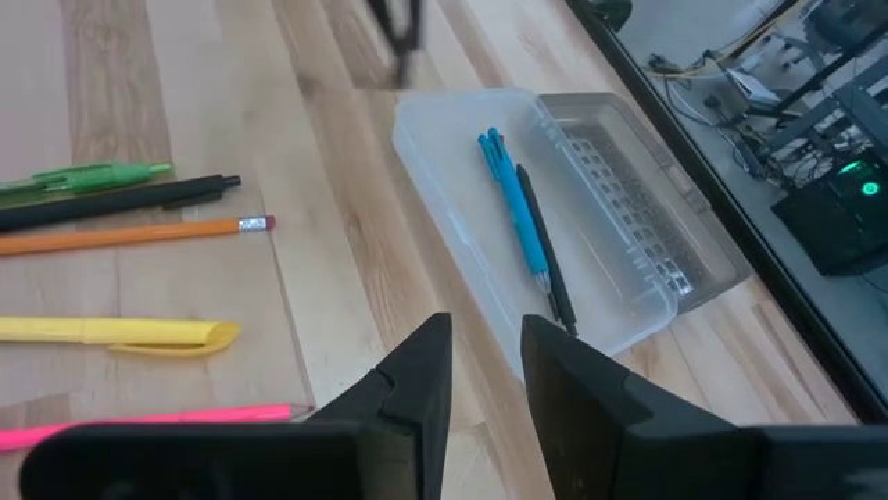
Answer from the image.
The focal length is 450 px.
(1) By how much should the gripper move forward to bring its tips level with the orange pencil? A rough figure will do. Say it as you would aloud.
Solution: Ten centimetres.
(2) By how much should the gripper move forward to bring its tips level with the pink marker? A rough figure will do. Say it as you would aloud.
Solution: Eight centimetres.
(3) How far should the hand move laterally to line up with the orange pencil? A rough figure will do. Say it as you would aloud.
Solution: Twenty centimetres left.
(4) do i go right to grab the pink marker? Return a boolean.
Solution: False
